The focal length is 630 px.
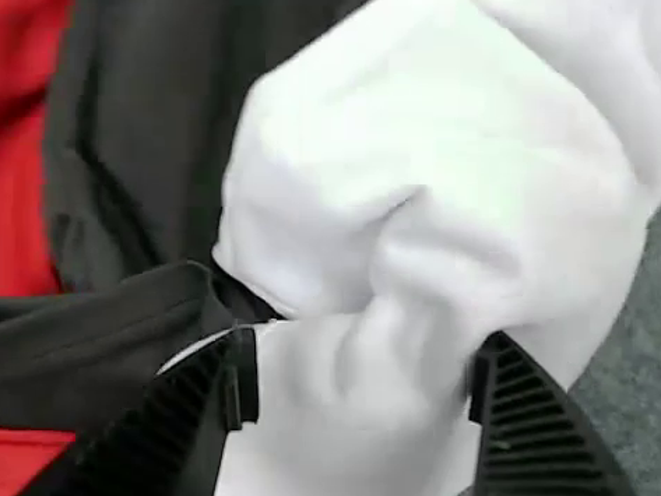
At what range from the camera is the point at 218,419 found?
0.113 metres

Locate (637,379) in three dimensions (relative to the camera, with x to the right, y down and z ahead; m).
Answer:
(0.099, 0.043, 0.216)

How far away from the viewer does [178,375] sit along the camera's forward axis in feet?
0.355

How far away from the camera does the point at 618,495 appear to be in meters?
0.082

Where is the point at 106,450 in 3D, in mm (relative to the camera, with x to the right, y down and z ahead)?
(-32, 29, 89)

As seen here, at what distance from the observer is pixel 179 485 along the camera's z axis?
9.0 cm

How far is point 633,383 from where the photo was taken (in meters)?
0.216

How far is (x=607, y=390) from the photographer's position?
215 millimetres

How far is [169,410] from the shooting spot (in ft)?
0.335

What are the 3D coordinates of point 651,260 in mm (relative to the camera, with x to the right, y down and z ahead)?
(101, 4, 211)

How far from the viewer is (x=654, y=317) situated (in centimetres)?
21.4

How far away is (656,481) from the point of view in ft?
0.731
